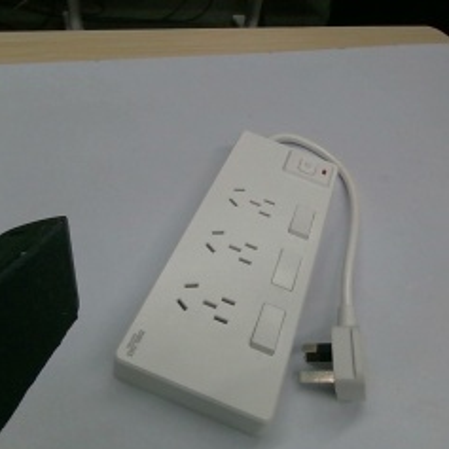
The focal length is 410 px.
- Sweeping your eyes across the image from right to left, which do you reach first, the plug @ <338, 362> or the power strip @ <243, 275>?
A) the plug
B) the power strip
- A) the plug
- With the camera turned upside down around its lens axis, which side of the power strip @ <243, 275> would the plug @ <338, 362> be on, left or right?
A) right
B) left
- B) left
